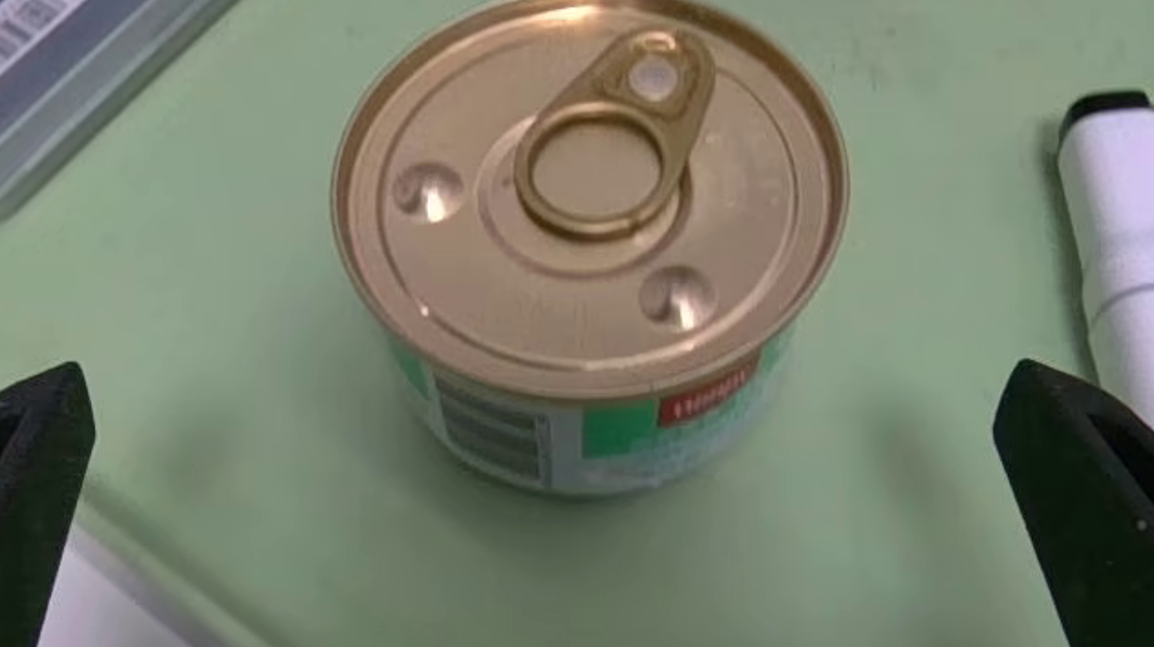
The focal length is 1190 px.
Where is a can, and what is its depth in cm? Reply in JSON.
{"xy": [586, 185], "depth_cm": 15.5}
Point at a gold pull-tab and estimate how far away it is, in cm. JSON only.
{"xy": [642, 90], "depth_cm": 16.0}
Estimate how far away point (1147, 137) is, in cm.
17.0
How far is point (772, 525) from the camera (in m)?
0.17
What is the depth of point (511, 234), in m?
0.15
